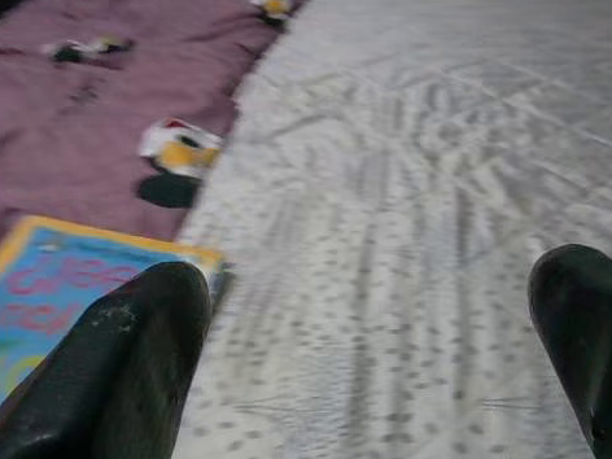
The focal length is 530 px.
Camera-to-book at (40, 317) range? Tell me briefly. Roughly 0.380m.
Camera-to-spot at (435, 319) range? Tell me briefly. Roughly 0.389m.
Camera-to-spot at (335, 100) range? Tell me briefly. Roughly 0.682m.
Camera-to-spot at (66, 309) range? Tell me briefly. Roughly 0.386m.
Camera-to-spot at (252, 293) range? Tell me briefly. Roughly 0.424m.
Camera-to-spot at (327, 451) range? Tell me briefly. Roughly 0.315m.
The spot at (252, 293) is how far from the book at (40, 317)? Answer in a sentence. The distance is about 0.150m.
How far does the camera sit from the spot at (525, 195)? Answer in a sentence. It's roughly 0.504m from the lens.
